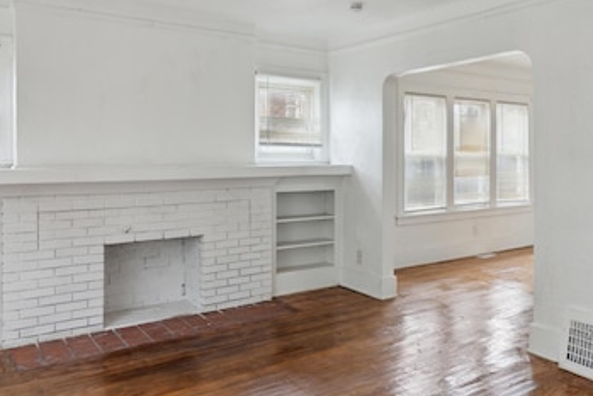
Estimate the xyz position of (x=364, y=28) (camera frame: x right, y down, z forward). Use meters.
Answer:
(0.67, -1.66, 5.14)

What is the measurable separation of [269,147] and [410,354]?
2662mm

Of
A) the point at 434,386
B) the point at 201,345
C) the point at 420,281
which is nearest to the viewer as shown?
the point at 434,386

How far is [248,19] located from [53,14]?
63.8 inches

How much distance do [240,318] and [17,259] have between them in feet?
5.97

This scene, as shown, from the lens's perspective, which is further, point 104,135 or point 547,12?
point 104,135

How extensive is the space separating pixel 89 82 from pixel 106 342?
6.81 feet

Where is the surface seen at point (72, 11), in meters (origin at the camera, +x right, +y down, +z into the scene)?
(-1.77, -1.49, 4.37)

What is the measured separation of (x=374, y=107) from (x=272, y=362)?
8.94 feet

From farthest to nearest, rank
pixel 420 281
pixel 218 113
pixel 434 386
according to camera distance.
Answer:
pixel 420 281 → pixel 218 113 → pixel 434 386

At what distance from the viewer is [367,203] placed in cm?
554

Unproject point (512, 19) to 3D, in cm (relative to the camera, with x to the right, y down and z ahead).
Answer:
(165, -136, 392)

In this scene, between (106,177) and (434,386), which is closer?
(434,386)

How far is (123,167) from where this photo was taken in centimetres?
454

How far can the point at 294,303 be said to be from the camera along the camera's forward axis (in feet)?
17.4

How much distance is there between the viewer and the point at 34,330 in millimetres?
4389

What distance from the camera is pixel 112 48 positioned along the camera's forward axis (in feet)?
15.0

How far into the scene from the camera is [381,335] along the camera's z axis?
14.3 feet

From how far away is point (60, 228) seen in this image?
4.41 metres

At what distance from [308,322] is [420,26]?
2805 mm

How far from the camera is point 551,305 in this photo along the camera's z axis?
379 centimetres

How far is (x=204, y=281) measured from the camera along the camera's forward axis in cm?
508
